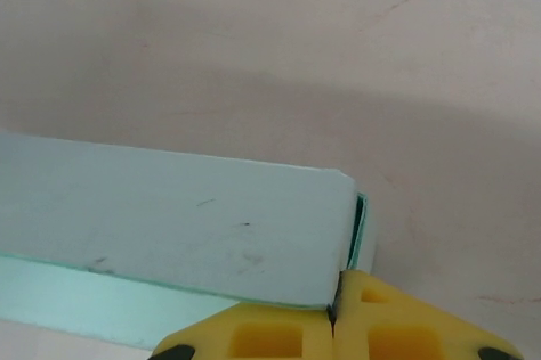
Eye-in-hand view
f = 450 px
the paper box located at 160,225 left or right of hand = left
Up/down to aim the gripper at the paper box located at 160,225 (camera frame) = up
